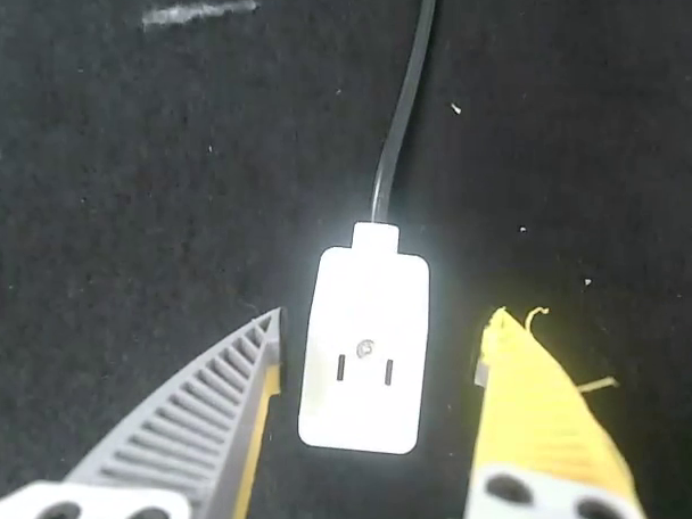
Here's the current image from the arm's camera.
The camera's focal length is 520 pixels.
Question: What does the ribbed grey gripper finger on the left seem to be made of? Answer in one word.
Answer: Plastic

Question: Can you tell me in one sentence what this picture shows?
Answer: A white two-slot electrical outlet on a dark cord lies on a black surface between two gripper fingers, one grey and one yellow.

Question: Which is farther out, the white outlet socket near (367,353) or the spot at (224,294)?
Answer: the spot at (224,294)

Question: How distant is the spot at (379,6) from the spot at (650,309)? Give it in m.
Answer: 0.117m

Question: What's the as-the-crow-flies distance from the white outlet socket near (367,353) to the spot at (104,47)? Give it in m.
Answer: 0.113m

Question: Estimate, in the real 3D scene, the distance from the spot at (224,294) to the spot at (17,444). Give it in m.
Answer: 0.068m

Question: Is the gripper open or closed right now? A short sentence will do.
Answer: The gripper is open.

